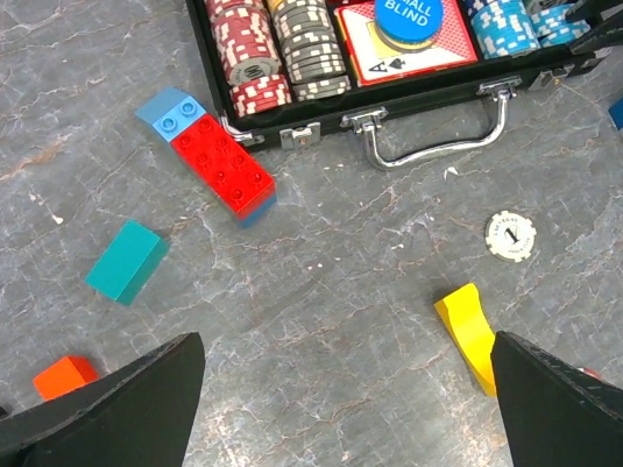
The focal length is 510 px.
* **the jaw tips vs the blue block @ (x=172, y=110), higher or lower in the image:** lower
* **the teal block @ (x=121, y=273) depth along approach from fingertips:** 130mm
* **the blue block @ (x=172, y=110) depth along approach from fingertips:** 208mm
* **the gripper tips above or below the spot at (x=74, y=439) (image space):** above
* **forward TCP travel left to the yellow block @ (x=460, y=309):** 124mm
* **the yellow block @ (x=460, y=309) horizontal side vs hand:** right
